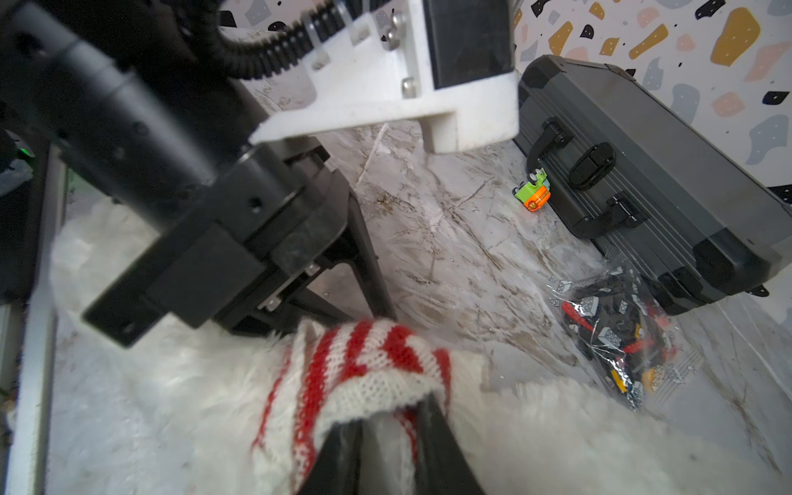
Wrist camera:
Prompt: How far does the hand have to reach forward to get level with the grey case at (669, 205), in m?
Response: 0.198 m or so.

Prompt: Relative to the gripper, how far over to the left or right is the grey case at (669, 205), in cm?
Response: For the grey case at (669, 205): 28.0 cm right.

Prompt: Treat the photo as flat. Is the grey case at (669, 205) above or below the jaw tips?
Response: In the photo, the grey case at (669, 205) is above the jaw tips.

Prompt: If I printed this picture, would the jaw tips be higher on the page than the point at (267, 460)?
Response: Yes.

